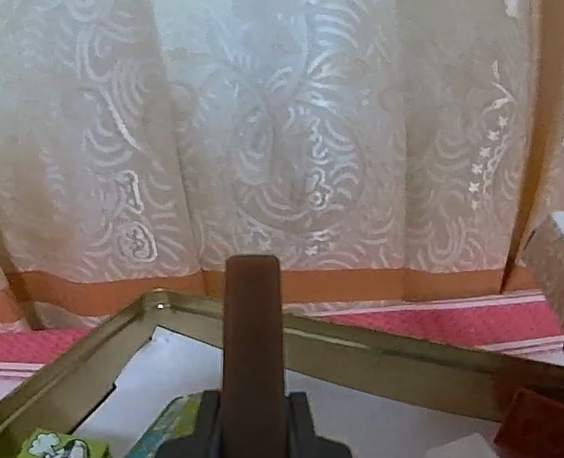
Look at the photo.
**Question:** What is the distance between the camera and the spot at [21, 4]?
1) 8.8 in
2) 19.8 in
3) 13.2 in
4) 5.9 in
**Answer:** 1)

**Question:** I'd like to know how much farther the spot at [412, 298] is than the spot at [187, 218] from where the camera is.
1) 2.2 in
2) 3.6 in
**Answer:** 1)

**Question:** How far away does the spot at [20, 179] sit from the point where this was shot?
1) 3.2 in
2) 11.1 in
3) 6.0 in
**Answer:** 2)

**Question:** what depth is the spot at [86, 193] at
1) 23.3 in
2) 110.4 in
3) 10.7 in
4) 50.8 in
**Answer:** 3)

**Question:** Of the spot at [266, 41] and the spot at [528, 445], which is a longer way from the camera?
1) the spot at [528, 445]
2) the spot at [266, 41]
**Answer:** 2)

